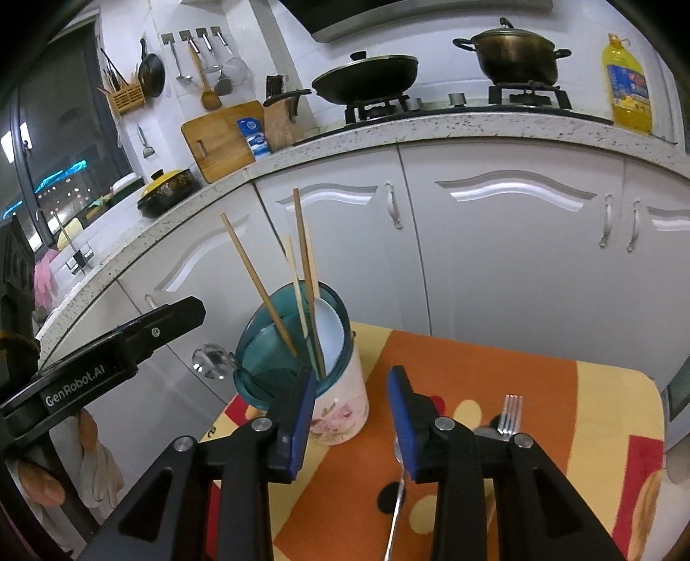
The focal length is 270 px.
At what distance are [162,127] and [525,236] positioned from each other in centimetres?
135.9

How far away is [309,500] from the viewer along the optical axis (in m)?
0.224

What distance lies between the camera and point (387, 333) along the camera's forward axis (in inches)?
14.84

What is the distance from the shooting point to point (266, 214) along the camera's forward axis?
75.8cm

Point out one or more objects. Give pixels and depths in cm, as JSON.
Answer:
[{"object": "metal spoon", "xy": [398, 496], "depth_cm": 20.3}, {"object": "fork", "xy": [509, 414], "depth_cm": 22.1}, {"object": "patterned tablecloth", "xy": [517, 388], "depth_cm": 24.7}, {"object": "white spoon", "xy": [329, 332], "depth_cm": 23.8}, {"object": "white floral utensil holder", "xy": [345, 401], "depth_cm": 21.9}]

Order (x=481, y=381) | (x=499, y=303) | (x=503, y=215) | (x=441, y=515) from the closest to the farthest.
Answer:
1. (x=441, y=515)
2. (x=481, y=381)
3. (x=503, y=215)
4. (x=499, y=303)

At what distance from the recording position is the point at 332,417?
21.7cm

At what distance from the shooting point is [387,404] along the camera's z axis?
291 mm

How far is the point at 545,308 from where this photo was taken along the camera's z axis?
48.9cm

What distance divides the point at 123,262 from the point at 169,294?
153 mm

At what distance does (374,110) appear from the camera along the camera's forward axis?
0.629 metres

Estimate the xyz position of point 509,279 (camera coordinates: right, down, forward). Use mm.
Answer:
(355, -58, 505)

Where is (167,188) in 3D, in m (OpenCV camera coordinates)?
(-0.632, -0.412, 0.709)

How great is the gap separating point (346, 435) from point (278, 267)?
0.677 metres

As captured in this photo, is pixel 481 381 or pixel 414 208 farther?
pixel 414 208

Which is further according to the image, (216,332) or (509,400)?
(216,332)

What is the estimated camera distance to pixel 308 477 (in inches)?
9.64

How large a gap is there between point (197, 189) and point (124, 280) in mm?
576
